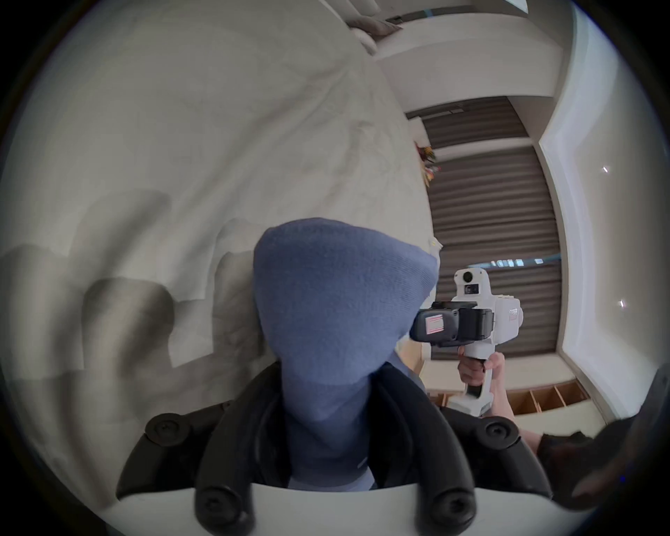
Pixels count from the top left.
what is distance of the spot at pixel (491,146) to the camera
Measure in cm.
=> Approximately 208.4 cm.
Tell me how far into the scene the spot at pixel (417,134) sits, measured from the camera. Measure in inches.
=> Depth: 58.0 in.
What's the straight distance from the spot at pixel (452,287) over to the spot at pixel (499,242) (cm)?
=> ~102.1 cm
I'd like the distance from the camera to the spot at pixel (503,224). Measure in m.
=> Close to 2.204 m.
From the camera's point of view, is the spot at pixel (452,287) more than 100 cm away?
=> yes
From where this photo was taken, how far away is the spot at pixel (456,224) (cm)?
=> Roughly 260.5 cm.
